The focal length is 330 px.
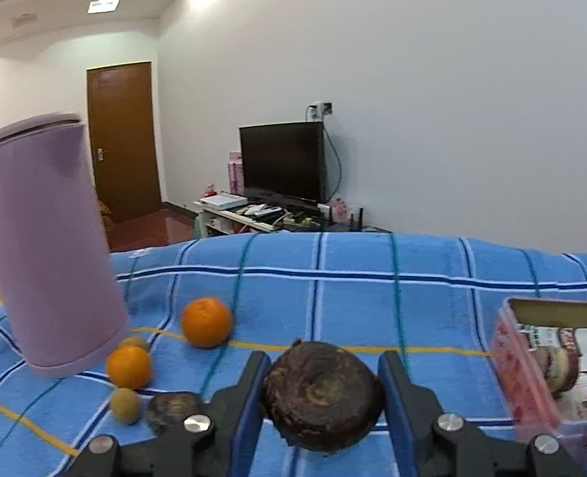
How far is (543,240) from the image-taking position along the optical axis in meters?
1.007

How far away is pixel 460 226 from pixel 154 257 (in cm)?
127.5

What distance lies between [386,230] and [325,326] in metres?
1.403

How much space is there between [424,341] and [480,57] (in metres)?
1.288

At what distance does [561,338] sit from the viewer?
0.231m

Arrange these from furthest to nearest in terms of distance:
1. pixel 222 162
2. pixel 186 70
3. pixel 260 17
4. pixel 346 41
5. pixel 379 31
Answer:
1. pixel 186 70
2. pixel 222 162
3. pixel 260 17
4. pixel 346 41
5. pixel 379 31

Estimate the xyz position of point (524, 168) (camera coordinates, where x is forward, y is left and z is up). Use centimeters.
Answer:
(101.7, -85.9, 29.3)

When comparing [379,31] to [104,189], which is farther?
[104,189]

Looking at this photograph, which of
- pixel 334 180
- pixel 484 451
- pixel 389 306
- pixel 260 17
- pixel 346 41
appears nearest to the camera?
pixel 484 451

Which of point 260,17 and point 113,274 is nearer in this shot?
point 113,274

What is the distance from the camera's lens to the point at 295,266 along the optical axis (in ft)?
1.097

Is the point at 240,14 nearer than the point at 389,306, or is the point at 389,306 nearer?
the point at 389,306

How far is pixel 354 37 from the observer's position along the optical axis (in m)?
1.472

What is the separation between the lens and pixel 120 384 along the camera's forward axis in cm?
22.0

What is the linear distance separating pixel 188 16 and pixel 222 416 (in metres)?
3.877

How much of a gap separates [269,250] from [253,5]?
2449 millimetres

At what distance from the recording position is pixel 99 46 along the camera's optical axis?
126.07 inches

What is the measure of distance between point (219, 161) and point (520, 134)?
238.4 cm

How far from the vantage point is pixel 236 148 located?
2584mm

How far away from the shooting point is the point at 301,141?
177.0 cm

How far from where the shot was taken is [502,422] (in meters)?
0.170

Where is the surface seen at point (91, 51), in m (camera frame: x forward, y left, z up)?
(3.144, 2.599, 2.447)

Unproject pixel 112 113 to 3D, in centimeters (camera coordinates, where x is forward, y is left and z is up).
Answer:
(357.1, 231.7, 164.1)
